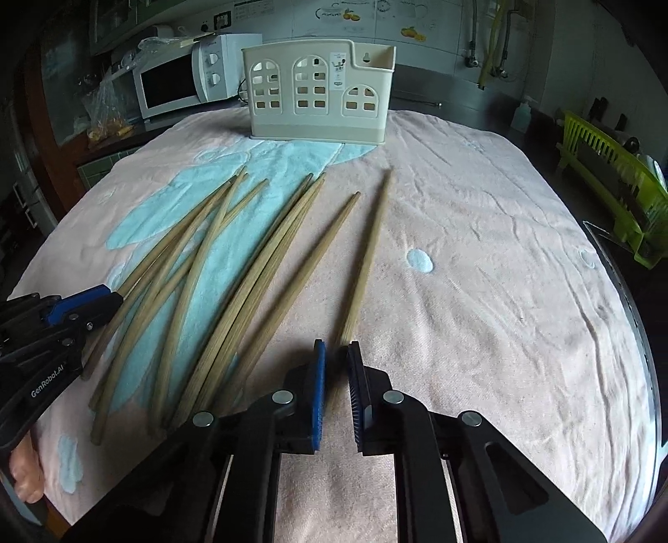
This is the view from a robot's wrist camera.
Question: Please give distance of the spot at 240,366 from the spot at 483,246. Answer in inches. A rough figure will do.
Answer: Approx. 8 in

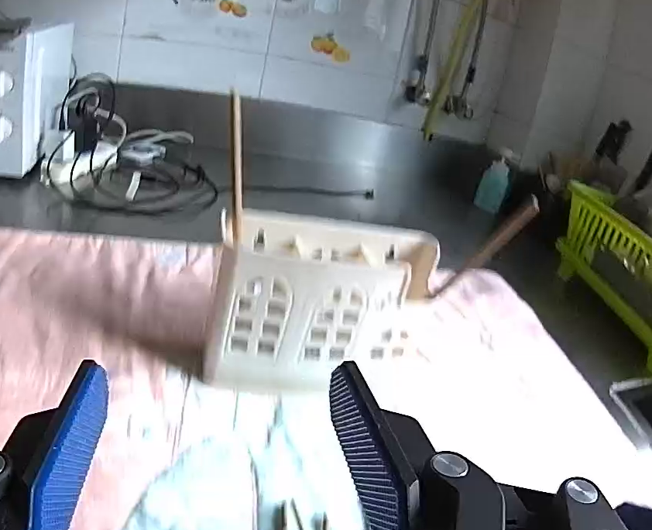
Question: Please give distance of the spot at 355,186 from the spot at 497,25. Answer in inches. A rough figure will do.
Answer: Approx. 24 in

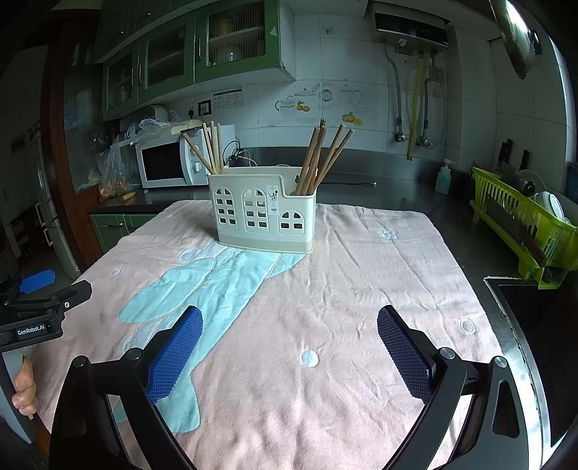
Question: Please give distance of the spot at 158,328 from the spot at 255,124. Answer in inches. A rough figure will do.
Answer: Approx. 42 in

